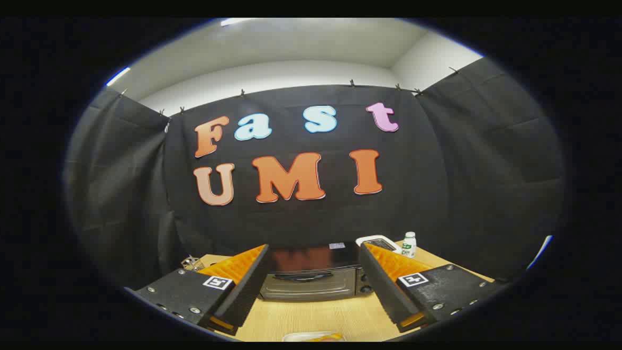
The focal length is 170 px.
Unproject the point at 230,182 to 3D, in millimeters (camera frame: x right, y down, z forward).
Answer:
(-474, 46, 938)

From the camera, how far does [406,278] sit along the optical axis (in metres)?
0.07

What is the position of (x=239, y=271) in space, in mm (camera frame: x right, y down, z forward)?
(-49, 73, 91)

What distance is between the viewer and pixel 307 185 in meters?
0.93

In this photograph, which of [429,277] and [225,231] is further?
[225,231]

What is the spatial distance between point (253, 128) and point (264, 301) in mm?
993

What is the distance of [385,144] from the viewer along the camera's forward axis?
94.2cm

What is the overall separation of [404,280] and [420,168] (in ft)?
3.39

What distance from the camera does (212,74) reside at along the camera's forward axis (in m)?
1.32

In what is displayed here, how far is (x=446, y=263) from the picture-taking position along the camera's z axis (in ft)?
1.48

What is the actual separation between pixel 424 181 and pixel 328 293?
876mm

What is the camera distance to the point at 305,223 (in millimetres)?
903

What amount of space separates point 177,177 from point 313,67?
162.2cm

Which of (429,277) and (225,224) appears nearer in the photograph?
(429,277)

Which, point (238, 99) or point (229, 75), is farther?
point (229, 75)

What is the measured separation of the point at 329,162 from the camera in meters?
0.94

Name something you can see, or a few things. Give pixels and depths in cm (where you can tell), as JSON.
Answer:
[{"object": "small white plastic bottle", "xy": [409, 244], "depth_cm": 50.7}, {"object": "light wooden table", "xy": [315, 317]}, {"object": "handle bar", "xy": [302, 277], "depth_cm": 38.7}, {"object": "food", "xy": [324, 338]}]

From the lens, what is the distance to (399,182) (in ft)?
3.00
